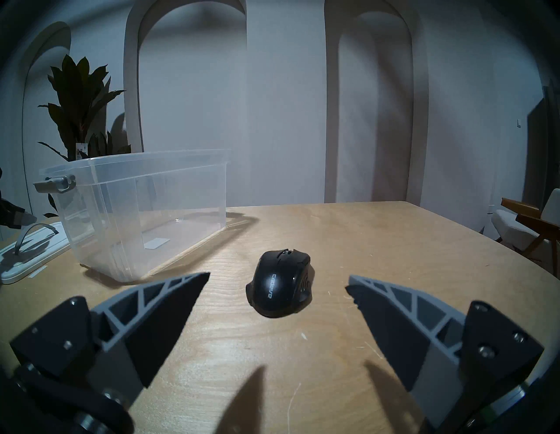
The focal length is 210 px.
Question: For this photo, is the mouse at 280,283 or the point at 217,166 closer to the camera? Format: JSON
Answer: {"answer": "mouse at 280,283"}

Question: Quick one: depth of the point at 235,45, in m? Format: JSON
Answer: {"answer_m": 1.36}

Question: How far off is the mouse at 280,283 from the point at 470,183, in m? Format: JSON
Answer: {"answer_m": 2.24}

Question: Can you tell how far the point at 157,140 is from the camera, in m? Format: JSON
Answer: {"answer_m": 1.47}

